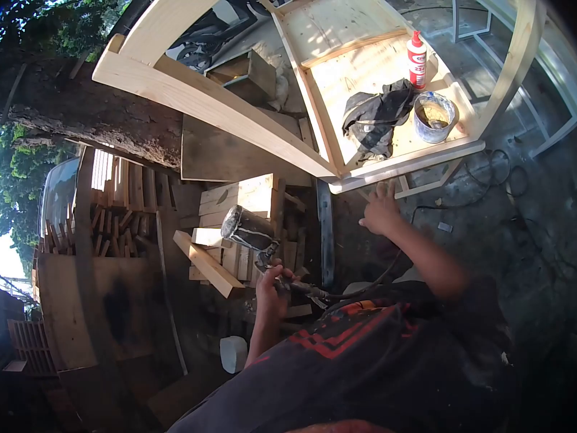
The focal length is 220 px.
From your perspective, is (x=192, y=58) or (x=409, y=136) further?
(x=192, y=58)

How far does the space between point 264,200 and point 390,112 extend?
27.84 inches

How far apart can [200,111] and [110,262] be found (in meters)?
1.177

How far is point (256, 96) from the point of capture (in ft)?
4.566

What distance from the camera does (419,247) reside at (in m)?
0.400

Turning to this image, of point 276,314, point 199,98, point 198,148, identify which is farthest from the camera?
point 198,148

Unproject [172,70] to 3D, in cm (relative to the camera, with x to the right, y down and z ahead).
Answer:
(-11.7, -15.1, 16.8)

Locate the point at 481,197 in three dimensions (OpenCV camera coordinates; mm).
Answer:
(1276, -122, 1035)

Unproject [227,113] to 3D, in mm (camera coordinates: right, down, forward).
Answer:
(-78, -134, 259)

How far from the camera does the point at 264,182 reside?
1122 millimetres

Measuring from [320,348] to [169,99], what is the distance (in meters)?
0.357

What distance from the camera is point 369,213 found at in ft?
1.747

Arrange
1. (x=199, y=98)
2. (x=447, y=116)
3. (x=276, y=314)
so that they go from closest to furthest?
(x=199, y=98), (x=276, y=314), (x=447, y=116)

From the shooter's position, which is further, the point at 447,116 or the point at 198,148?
the point at 198,148

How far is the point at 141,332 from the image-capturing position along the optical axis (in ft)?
3.045

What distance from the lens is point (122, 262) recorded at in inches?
39.63

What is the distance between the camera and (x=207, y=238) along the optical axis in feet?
3.189

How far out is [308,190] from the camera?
1574 millimetres

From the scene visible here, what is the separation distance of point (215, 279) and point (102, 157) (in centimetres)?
173.4

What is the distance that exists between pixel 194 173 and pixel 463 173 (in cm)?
160.1

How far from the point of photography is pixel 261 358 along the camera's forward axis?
0.274 metres

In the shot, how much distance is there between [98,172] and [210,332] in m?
1.758
